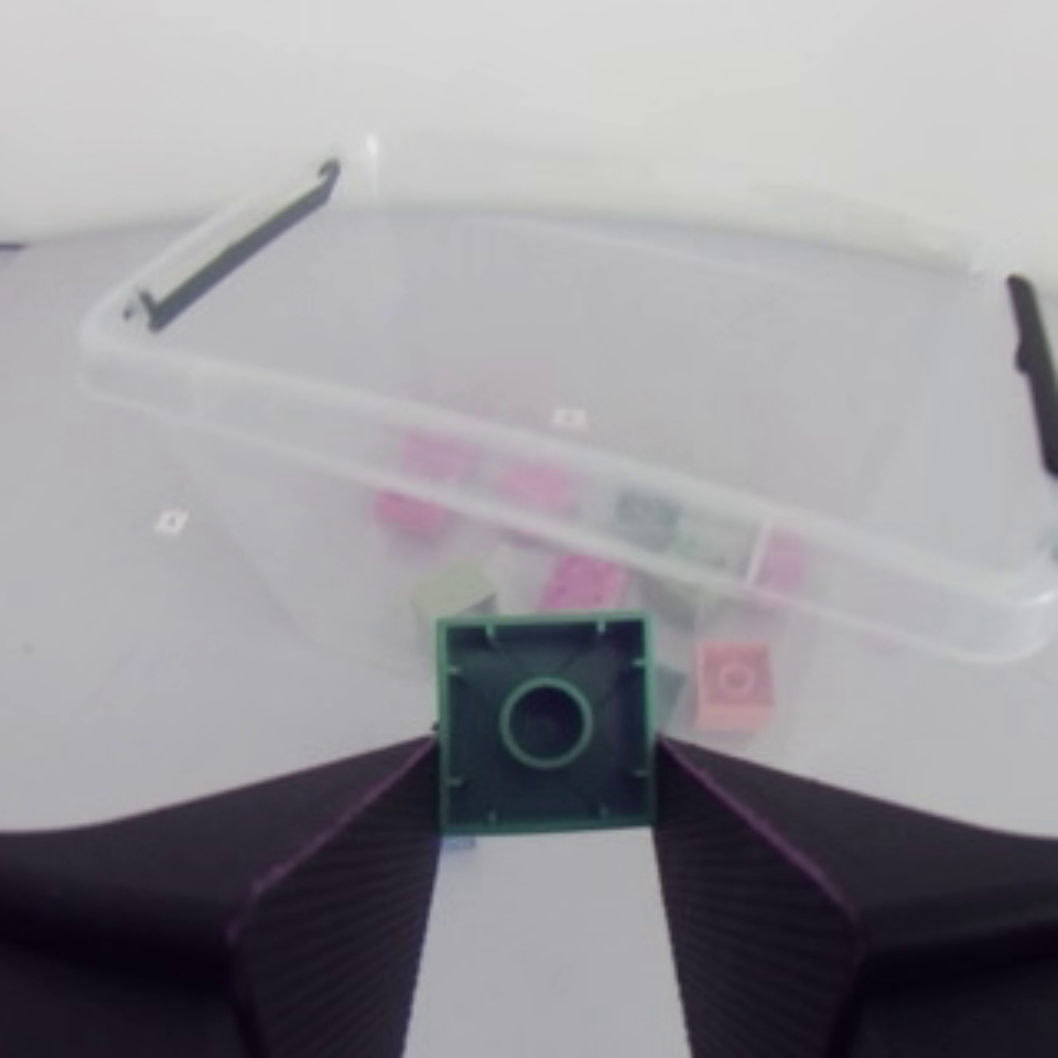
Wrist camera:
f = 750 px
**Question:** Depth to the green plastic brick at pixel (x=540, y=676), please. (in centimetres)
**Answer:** 10.3 centimetres

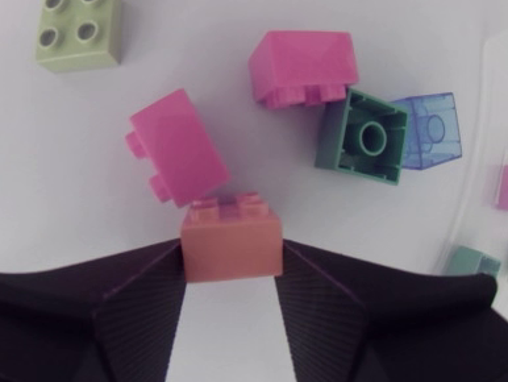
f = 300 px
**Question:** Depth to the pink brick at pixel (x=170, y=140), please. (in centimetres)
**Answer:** 8.7 centimetres

